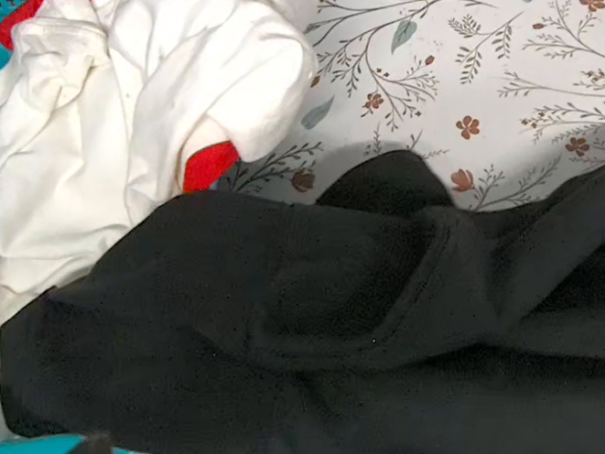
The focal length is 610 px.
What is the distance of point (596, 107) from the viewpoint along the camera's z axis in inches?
15.33

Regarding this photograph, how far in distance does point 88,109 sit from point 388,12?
0.224m

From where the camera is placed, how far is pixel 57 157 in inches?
15.66

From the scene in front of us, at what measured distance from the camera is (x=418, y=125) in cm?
41.5

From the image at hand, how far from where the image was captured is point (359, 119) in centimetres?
42.9

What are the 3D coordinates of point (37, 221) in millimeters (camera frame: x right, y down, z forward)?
(-148, -7, 394)

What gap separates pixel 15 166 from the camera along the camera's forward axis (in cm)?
38.8

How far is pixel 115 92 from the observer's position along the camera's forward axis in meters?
0.375

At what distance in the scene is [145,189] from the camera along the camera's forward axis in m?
0.339

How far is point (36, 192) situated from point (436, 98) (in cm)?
25.4

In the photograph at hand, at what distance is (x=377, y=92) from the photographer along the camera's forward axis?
1.425ft

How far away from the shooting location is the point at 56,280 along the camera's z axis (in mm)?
388

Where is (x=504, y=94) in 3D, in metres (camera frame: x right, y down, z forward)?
(0.143, -0.087, 0.409)

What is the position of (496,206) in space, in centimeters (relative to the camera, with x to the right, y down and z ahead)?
(12.4, -1.2, 37.9)
